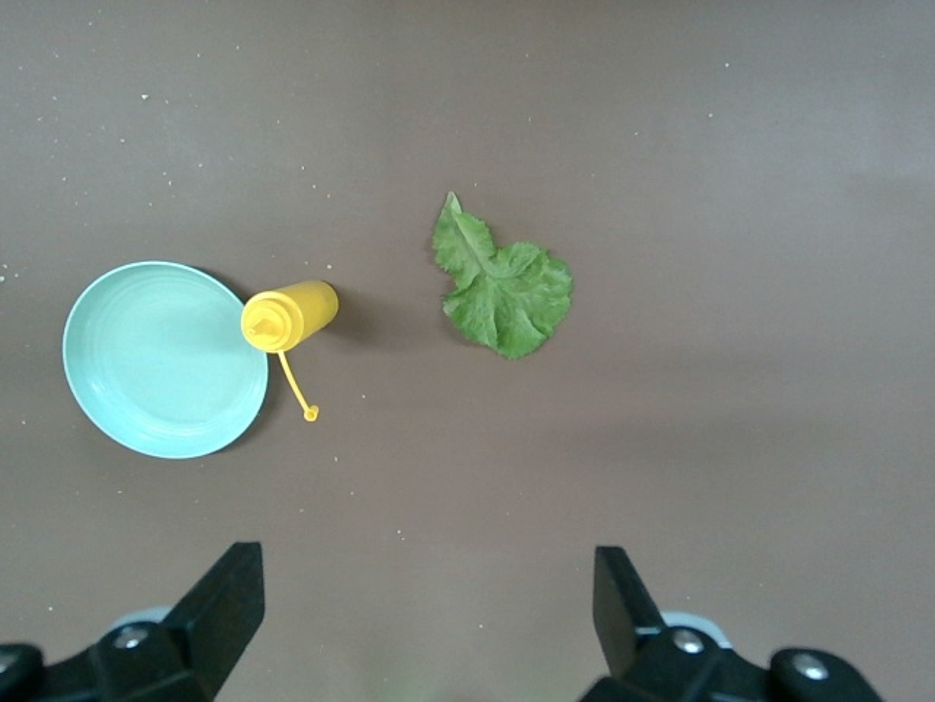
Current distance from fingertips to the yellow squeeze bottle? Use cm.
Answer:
29.8 centimeters.
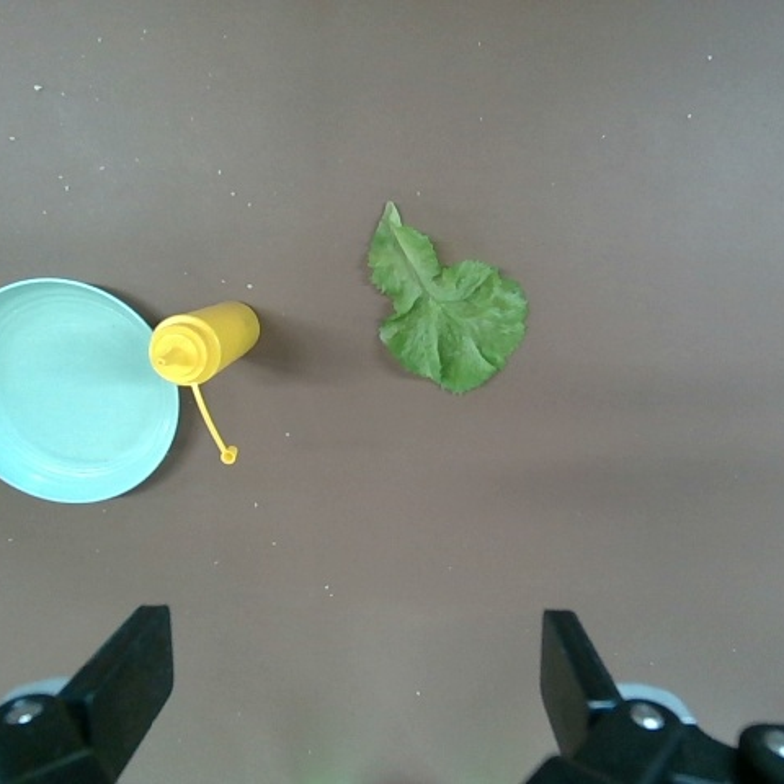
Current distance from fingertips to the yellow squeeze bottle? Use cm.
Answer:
28.7 centimeters.
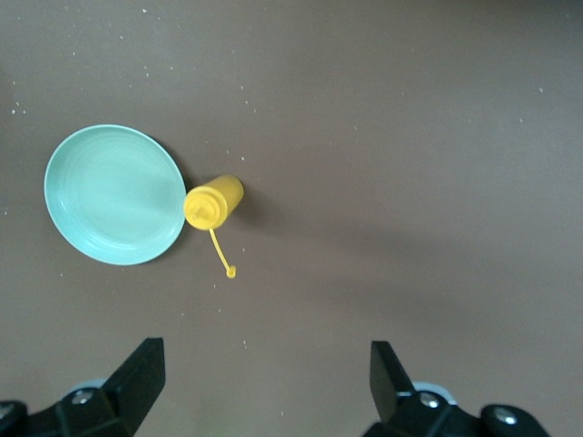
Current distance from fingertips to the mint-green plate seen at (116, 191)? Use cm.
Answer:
43.3 centimeters.
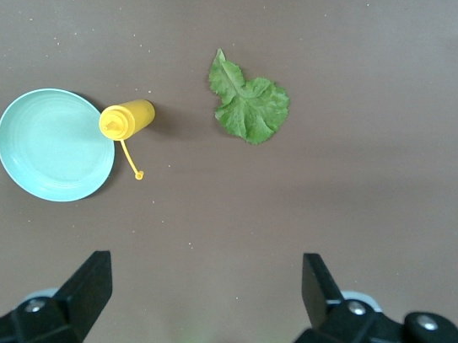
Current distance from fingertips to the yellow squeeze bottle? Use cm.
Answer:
30.3 centimeters.
